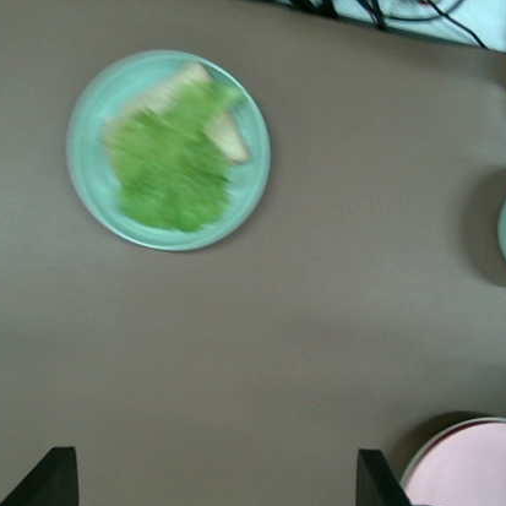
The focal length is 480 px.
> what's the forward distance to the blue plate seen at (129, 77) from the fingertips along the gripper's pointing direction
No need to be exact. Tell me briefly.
Approximately 13 inches.
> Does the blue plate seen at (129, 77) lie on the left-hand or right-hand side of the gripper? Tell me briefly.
I'd say left.
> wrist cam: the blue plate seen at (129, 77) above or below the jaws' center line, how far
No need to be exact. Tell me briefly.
10 inches up in the wrist view.
